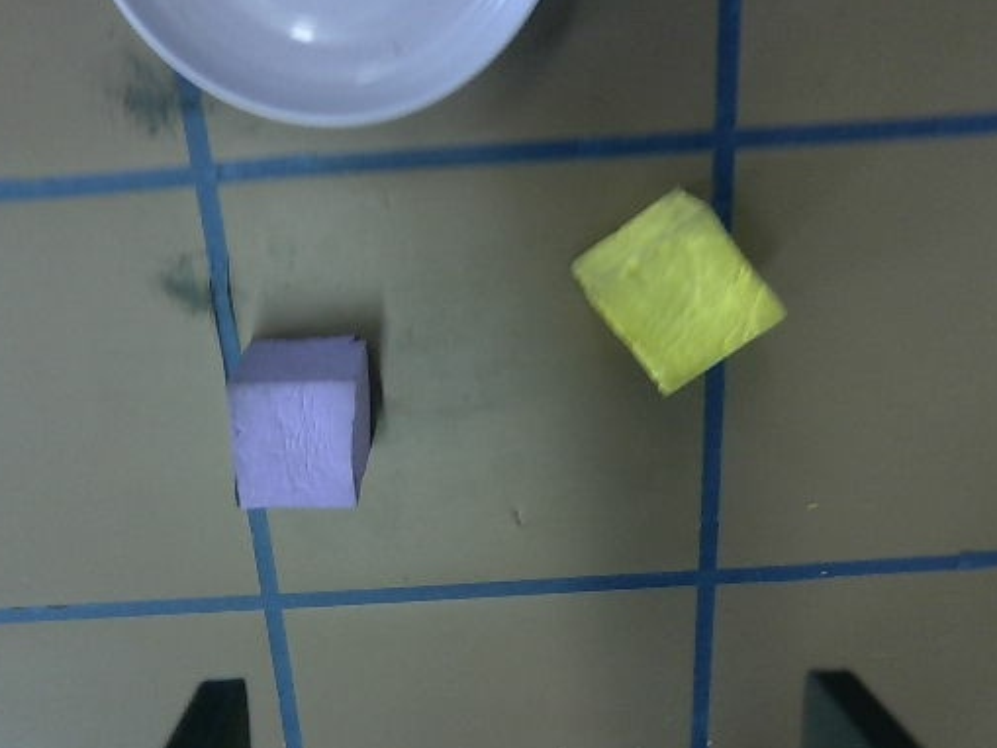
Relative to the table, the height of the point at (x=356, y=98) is 0.016 m.
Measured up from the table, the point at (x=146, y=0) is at 0.018 m.
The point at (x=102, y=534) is 0.000 m above the table.
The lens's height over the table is 0.423 m.
